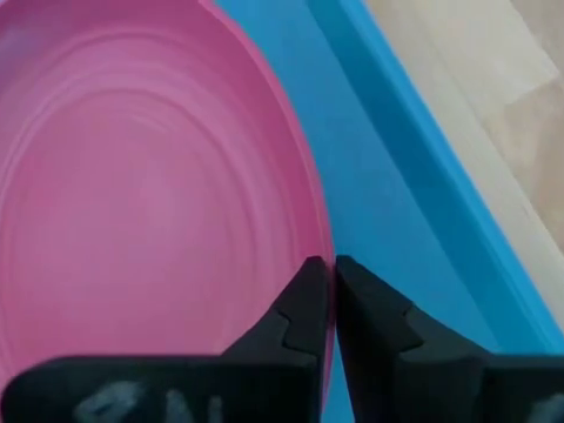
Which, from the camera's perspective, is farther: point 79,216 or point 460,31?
point 460,31

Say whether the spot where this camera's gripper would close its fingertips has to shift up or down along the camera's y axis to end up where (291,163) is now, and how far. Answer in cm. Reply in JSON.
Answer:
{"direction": "up", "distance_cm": 3.5}

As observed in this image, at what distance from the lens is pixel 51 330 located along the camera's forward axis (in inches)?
6.06

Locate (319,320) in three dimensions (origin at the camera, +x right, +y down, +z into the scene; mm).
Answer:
(7, 19, 68)

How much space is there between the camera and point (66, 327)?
152 millimetres

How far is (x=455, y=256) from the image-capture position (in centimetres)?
17.8

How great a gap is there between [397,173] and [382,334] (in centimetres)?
14.3

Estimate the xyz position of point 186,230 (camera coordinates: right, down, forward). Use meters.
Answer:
(-0.035, 0.007, 0.142)

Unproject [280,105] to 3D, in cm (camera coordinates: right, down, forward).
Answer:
(0.0, -3.7, 13.3)

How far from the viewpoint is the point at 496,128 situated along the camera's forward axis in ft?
0.630

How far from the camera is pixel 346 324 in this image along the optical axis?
90 millimetres

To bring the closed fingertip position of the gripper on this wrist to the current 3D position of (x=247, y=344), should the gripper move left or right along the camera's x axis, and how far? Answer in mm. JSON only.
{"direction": "left", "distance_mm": 20}

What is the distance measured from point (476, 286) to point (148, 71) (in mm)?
169

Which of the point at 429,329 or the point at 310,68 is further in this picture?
the point at 310,68

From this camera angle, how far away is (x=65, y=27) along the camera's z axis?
0.493ft

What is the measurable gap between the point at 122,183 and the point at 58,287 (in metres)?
0.050

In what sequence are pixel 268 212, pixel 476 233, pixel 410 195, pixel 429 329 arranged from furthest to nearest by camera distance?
1. pixel 410 195
2. pixel 476 233
3. pixel 268 212
4. pixel 429 329

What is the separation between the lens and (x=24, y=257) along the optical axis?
0.159 meters

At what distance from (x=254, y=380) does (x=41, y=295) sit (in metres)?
0.156

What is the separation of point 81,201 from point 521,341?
0.193m

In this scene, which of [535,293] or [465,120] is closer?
[535,293]

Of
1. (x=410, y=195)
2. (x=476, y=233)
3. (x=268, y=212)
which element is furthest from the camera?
(x=410, y=195)

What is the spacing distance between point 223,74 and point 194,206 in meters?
0.049

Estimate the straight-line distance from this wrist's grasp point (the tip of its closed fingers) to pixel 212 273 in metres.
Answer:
0.051

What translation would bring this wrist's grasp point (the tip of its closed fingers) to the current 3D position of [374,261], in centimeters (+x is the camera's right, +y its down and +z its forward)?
(3.2, 0.7, 8.3)

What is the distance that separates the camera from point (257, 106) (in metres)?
0.135

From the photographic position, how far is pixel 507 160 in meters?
0.189
